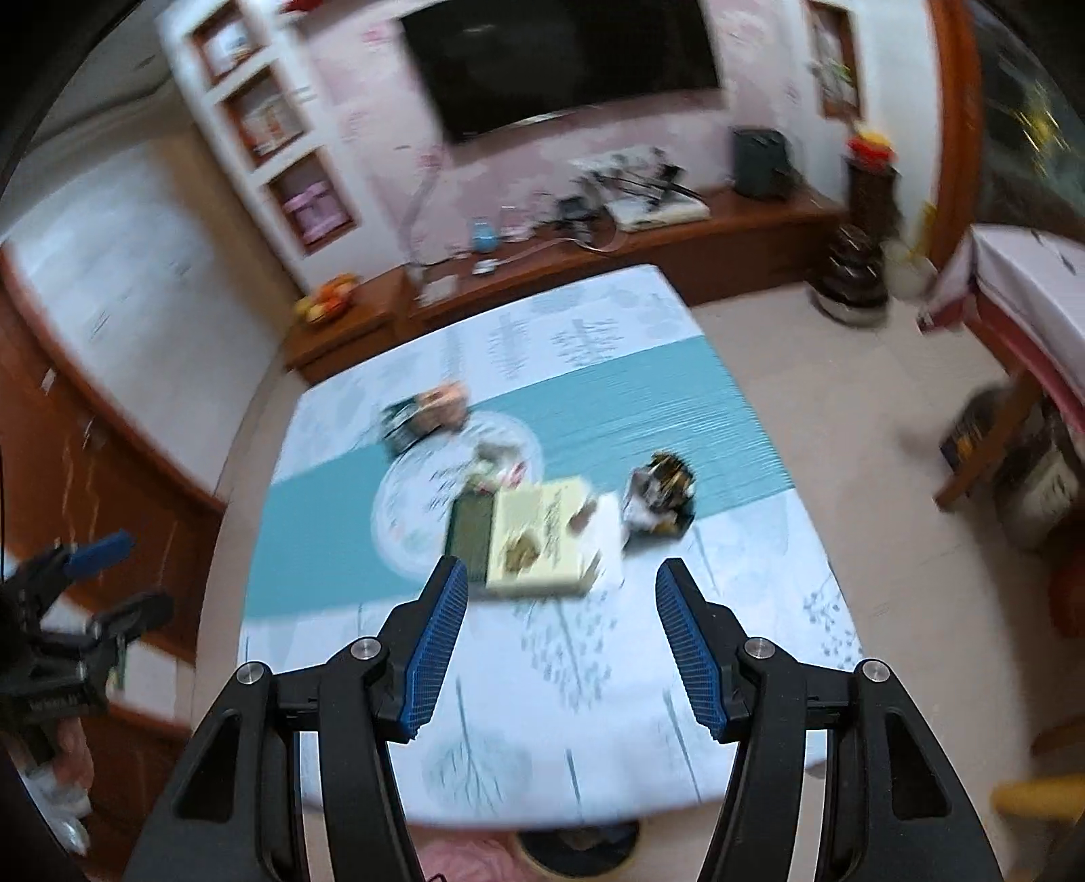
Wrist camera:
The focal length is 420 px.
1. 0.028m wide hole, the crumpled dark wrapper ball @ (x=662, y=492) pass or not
No
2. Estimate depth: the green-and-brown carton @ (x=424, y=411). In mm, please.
498mm
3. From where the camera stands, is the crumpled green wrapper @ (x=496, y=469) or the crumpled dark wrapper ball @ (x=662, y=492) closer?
The crumpled dark wrapper ball
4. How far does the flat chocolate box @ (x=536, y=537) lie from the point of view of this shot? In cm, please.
36.5cm
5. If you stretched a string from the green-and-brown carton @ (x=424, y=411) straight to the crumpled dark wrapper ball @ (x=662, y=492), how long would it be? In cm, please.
31.0cm
